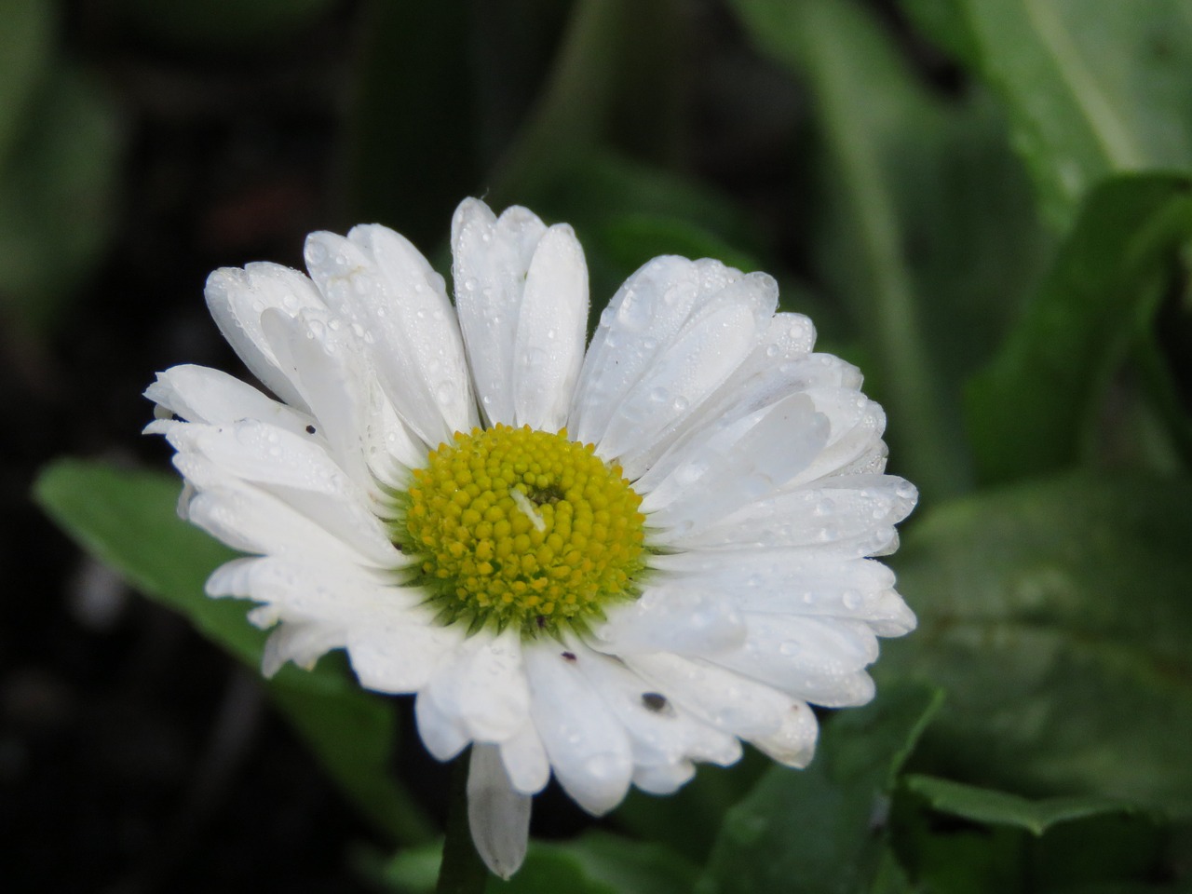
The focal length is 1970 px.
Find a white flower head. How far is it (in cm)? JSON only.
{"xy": [546, 503], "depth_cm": 6.6}
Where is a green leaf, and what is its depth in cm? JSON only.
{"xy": [180, 578], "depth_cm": 8.0}
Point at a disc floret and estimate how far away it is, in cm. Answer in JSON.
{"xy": [521, 529], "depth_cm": 6.5}
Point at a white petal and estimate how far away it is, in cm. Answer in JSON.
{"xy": [799, 584], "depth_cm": 6.0}
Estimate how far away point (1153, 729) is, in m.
0.081
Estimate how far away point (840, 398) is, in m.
0.062
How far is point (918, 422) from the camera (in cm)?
10.2
